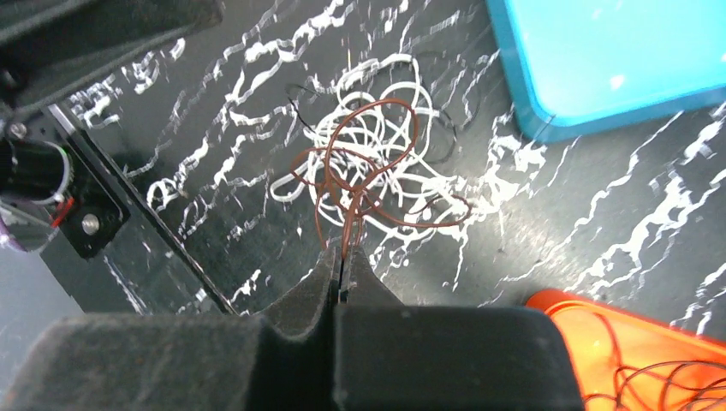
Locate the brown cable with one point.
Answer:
(364,163)

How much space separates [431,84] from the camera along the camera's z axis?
0.312 m

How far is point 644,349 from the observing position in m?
0.260

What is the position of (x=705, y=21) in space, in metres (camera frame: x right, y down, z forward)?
(0.247, -0.135, 0.266)

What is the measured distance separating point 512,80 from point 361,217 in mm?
159

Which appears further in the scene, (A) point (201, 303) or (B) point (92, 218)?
(B) point (92, 218)

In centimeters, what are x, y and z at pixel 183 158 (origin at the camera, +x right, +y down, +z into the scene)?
(-17.8, -5.0, 36.5)

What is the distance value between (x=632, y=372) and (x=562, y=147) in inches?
6.68

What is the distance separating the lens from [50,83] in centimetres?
12.8

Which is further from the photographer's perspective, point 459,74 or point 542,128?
point 459,74

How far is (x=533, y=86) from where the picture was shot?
239mm

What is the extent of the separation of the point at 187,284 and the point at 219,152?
13.1 cm

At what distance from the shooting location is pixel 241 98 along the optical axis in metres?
0.355

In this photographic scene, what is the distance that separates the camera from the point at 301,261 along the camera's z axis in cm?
32.9

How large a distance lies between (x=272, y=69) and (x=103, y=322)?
35.2 cm

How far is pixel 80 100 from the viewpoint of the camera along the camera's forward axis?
403 millimetres

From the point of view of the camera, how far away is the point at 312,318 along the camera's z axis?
0.075 m

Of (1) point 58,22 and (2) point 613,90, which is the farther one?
(2) point 613,90
